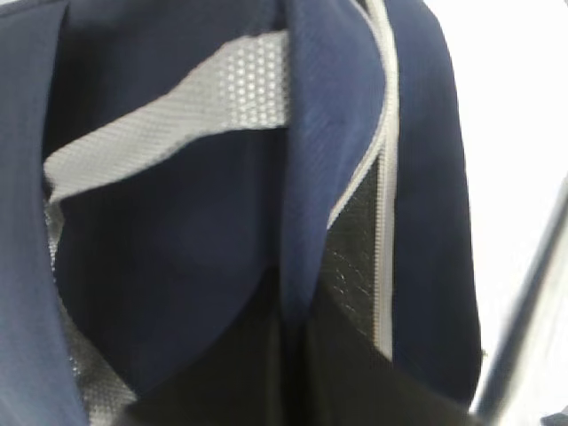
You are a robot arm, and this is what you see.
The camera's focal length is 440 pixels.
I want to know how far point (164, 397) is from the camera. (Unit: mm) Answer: about 64 mm
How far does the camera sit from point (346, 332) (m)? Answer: about 0.087 m
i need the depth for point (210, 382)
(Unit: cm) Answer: about 6.8 cm
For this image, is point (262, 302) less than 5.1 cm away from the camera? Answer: nope
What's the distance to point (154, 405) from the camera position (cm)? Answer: about 6.2 cm
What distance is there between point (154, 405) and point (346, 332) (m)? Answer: about 0.039 m
